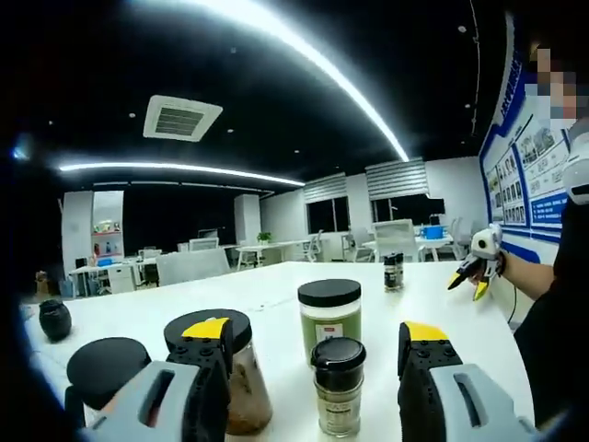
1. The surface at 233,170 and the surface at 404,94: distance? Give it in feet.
Around 11.8 feet
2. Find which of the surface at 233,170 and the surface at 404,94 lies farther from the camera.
The surface at 233,170
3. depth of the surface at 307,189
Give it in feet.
Around 19.2 feet
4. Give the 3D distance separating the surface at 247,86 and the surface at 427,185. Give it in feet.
Around 13.2 feet
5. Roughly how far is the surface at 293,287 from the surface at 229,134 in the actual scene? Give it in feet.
Around 9.2 feet
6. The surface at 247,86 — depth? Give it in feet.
Around 5.2 feet
